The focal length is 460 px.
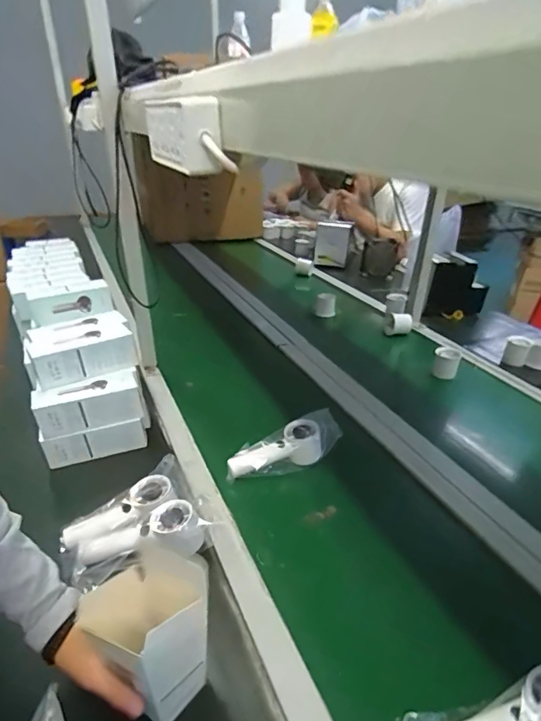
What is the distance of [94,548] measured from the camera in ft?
1.79

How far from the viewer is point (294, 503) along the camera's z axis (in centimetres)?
67.1

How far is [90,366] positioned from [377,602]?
58.2cm

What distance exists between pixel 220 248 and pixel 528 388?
1.66 metres

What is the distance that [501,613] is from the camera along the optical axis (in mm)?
506

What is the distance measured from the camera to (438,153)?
0.22 meters

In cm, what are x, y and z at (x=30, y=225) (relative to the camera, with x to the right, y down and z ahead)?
(-113.0, -58.1, 234.1)

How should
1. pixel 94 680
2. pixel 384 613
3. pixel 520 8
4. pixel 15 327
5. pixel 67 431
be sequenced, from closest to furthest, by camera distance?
1. pixel 520 8
2. pixel 94 680
3. pixel 384 613
4. pixel 67 431
5. pixel 15 327

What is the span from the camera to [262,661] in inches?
16.65

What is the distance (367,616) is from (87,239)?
2322 mm

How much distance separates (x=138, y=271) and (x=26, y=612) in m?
0.76

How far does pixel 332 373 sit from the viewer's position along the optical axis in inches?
42.22

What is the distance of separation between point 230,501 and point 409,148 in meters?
0.55

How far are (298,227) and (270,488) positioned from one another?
1.84 meters

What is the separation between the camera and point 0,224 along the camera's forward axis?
7.575 feet

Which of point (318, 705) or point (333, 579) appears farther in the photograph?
point (333, 579)

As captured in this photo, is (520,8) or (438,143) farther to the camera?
(438,143)

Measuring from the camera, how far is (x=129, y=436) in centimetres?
78.2

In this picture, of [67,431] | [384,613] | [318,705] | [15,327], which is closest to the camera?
[318,705]

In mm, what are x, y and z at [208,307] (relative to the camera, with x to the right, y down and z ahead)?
(-215, -151, 1635)

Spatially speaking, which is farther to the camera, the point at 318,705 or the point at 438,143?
the point at 318,705

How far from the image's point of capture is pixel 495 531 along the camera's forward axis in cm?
61.5

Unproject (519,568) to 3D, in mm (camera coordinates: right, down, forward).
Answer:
(328, 277, 556)
